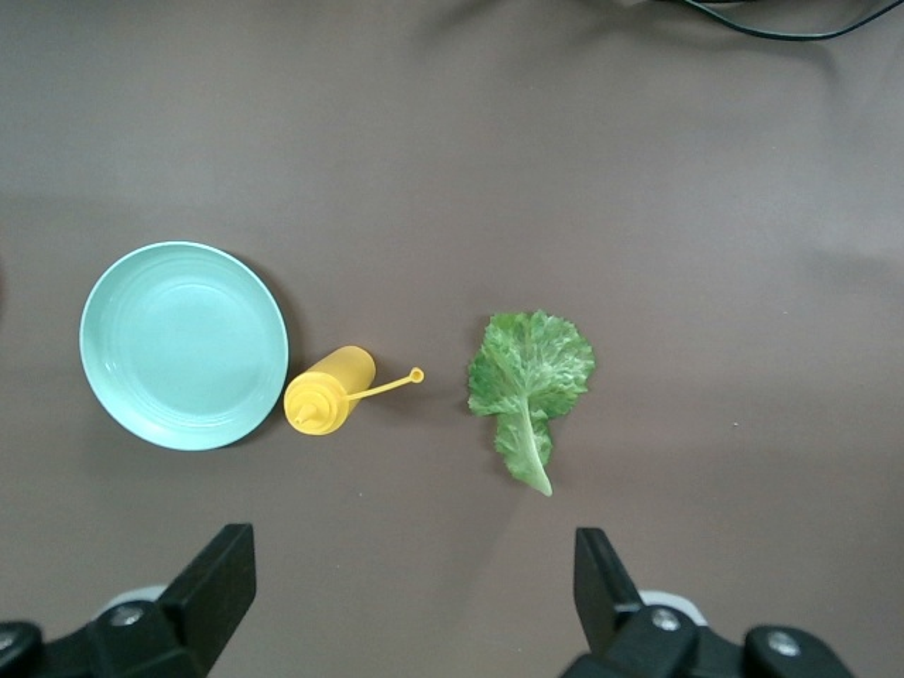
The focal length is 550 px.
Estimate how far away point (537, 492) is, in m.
0.553
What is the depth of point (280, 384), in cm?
51.8
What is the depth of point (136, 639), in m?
0.099
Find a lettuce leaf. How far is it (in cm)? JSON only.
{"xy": [530, 379], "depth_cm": 51.8}
